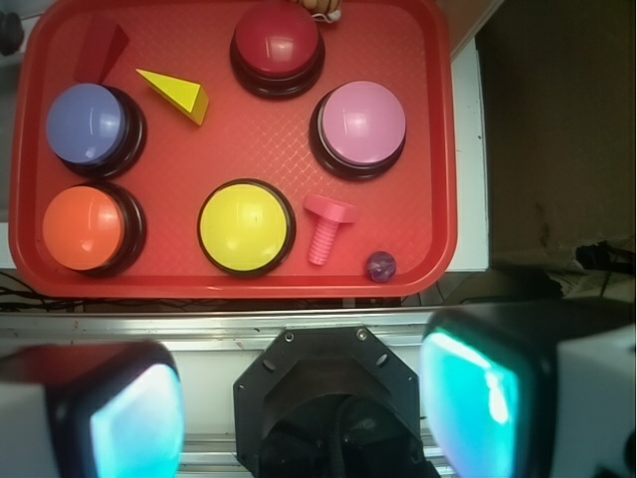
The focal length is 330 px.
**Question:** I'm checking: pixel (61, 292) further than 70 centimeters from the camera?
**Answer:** no

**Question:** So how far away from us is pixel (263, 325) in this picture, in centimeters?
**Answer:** 29.1 centimeters

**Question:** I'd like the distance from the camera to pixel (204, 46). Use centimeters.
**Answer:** 30.4 centimeters

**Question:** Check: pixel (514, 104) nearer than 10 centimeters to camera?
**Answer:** no

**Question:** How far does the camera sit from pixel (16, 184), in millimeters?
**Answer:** 281 millimeters

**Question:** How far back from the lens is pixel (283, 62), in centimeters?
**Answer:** 27.3 centimeters

